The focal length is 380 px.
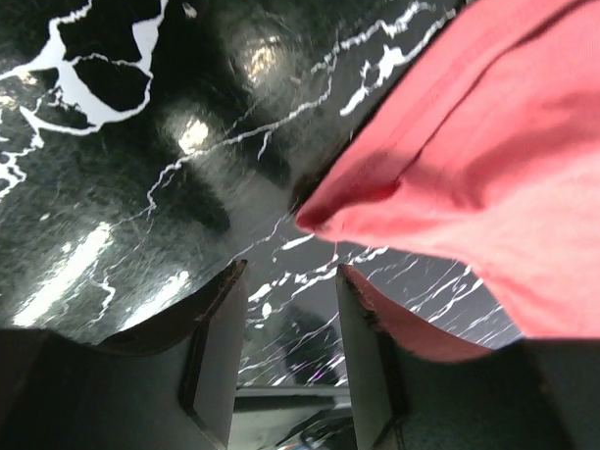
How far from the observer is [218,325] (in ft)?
0.323

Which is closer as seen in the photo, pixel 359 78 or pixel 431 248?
pixel 359 78

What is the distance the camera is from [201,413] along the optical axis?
0.084m

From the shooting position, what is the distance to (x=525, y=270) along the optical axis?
26.2 cm

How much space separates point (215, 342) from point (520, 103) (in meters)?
0.150

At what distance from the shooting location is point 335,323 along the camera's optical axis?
0.869 ft

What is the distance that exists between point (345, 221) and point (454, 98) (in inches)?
2.43

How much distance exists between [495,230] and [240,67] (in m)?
0.190

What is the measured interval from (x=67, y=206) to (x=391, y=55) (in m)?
0.110

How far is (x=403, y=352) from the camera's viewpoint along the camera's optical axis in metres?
0.067

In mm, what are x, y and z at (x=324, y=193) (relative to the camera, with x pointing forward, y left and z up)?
(153, -10, 13)

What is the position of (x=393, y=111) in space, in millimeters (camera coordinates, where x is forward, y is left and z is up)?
(137, -33, 41)

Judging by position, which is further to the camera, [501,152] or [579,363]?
[501,152]

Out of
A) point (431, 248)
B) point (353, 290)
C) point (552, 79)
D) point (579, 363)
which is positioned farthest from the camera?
point (431, 248)

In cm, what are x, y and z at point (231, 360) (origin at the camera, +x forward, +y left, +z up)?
(12.0, 2.2, -4.3)

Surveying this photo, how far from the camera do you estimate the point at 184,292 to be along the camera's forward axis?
0.167 m

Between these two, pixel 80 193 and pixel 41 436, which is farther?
pixel 80 193

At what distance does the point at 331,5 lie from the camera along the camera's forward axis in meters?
0.102

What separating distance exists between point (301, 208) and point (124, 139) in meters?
0.073

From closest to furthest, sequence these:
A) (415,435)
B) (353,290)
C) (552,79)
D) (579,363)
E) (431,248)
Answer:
1. (579,363)
2. (415,435)
3. (353,290)
4. (552,79)
5. (431,248)

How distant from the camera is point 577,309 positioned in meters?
0.281

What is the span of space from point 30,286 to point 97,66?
8.3 cm

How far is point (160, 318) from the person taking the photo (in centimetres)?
9.0
